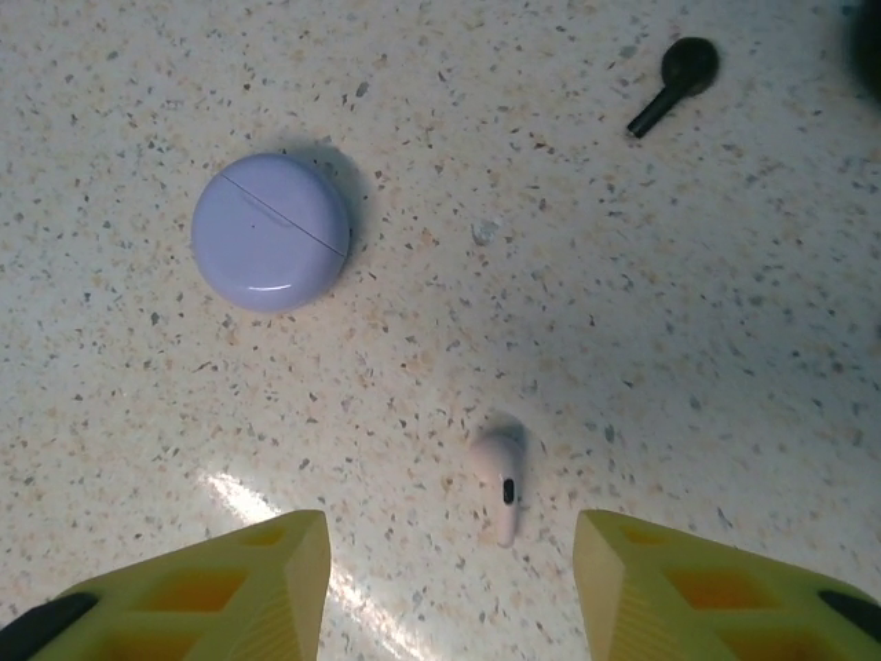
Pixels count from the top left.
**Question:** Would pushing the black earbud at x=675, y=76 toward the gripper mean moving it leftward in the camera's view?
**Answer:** yes

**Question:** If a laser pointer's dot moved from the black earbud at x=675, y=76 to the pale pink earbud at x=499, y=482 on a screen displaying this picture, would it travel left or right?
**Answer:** left

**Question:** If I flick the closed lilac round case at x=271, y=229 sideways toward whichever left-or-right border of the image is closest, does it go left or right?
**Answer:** left

